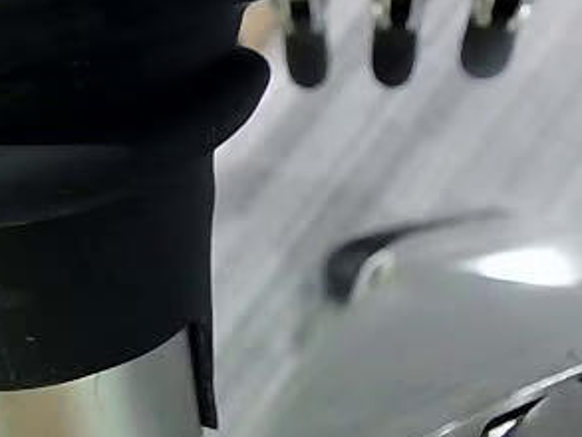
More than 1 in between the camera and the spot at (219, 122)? Yes
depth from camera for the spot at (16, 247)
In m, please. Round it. 0.06 m
